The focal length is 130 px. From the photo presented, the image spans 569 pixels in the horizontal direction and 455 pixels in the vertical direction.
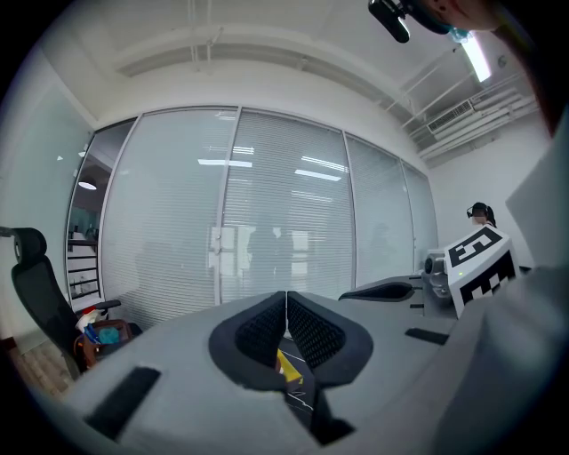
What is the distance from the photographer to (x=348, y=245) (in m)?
1.073

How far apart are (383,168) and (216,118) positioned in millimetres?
1874

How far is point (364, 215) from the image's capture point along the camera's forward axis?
1.149 metres

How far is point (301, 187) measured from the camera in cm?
102.6

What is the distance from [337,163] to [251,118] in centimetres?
89.8

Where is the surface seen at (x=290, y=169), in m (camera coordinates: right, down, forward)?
(0.042, -0.454, 1.023)

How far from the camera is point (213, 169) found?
2.840 ft

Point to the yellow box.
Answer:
(289, 363)

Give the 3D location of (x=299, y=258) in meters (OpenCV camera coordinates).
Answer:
(0.102, 0.234, 0.949)

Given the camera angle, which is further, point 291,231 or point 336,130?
point 336,130

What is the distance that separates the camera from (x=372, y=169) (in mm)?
1285

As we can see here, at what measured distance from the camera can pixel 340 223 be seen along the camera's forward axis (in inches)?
42.40

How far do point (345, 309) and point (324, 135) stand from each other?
1.511 m

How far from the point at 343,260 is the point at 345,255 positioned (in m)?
0.048

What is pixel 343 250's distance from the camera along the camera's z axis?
105.5 cm

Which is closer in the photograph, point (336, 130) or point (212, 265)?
point (212, 265)

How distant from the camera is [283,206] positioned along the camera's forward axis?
967mm

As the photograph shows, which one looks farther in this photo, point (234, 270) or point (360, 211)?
point (360, 211)
